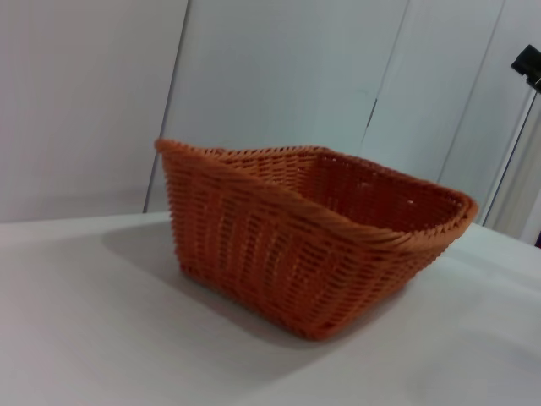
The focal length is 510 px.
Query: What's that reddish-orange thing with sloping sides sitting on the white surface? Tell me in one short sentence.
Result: It is a woven basket.
Query: Identify whichever of point [373, 221] and point [434, 139] lies farther from the camera.
Result: point [434, 139]
Query: how far away is the orange basket at [303, 237] from the camera in this shot
[metres]
Result: 0.328
Query: How far away does point [13, 359] sit from the point where this was shot, in metres?
Result: 0.275
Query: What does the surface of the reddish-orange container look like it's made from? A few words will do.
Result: Woven wicker or wicker-like strands
Query: i need the depth for point [172, 296]
[metres]
Result: 0.387
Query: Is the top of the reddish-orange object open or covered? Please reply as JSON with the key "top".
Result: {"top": "open"}
